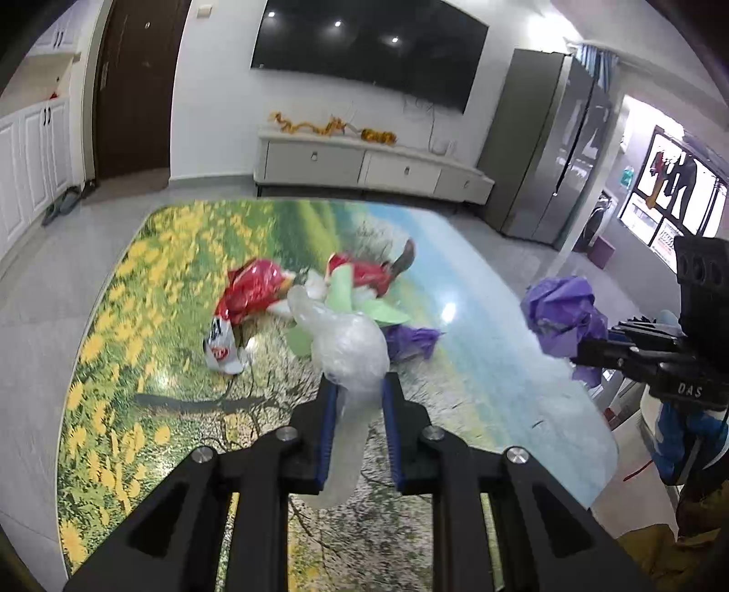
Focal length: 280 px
When you look at this picture and think about how far things are from the camera, which would you say is nearer, the spot at <131, 274> or the spot at <217, 346>?
A. the spot at <217, 346> B. the spot at <131, 274>

A.

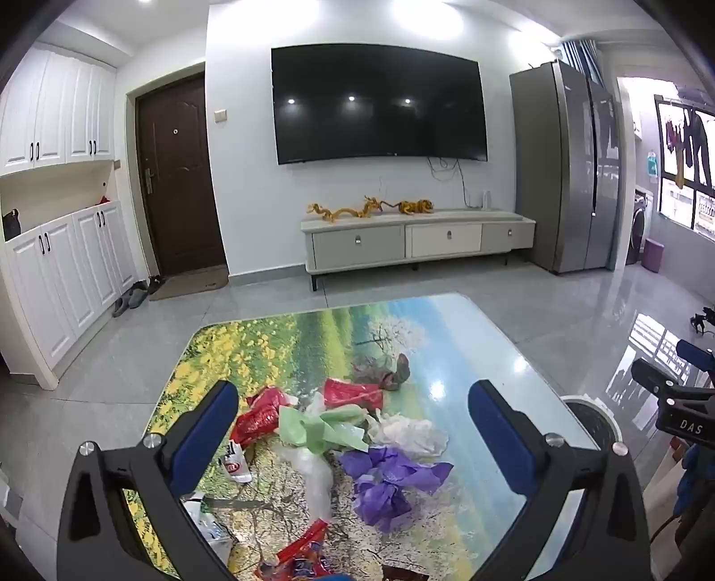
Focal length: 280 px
When you look at this picture and think about how far things are from the camera, which would you say is nearer, the spot at <417, 423> or the spot at <154, 387>?
A. the spot at <417, 423> B. the spot at <154, 387>

A.

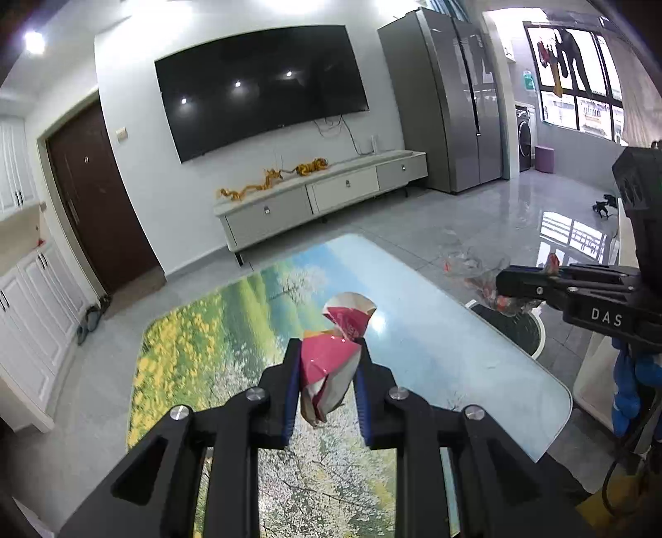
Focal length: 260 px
When you look at this picture and think about how far things are from the camera, which would you say is nearer, the spot at <367, 224> or the spot at <235, 208>?
A. the spot at <367, 224> B. the spot at <235, 208>

B.

